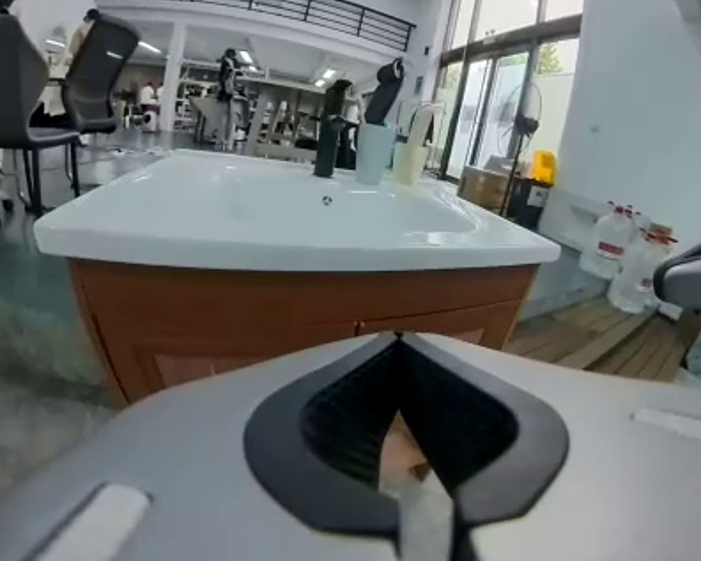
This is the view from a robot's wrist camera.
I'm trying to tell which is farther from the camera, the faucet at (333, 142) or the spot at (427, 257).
the faucet at (333, 142)
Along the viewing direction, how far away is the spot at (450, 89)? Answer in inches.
approximately 153.7 in
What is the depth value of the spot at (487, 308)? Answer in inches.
approximately 14.2 in
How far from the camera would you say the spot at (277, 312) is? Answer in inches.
approximately 10.3 in
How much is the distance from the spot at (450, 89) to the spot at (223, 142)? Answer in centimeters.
approximately 411.1 cm
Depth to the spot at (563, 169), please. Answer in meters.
approximately 2.034 m
